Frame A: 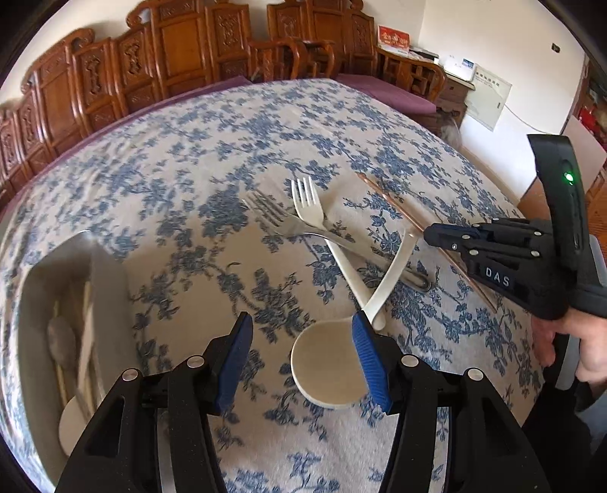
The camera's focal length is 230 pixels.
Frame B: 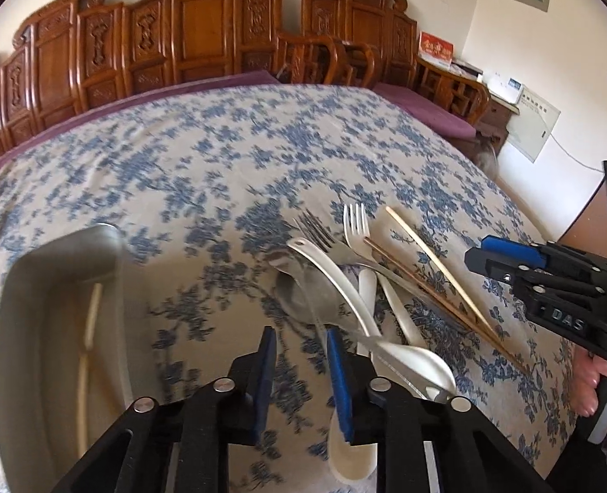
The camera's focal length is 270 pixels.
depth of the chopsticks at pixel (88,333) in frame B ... 0.14m.
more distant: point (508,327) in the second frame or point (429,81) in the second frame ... Point (429,81) in the second frame.
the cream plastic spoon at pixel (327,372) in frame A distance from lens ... 0.12m.
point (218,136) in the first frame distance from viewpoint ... 0.31m.
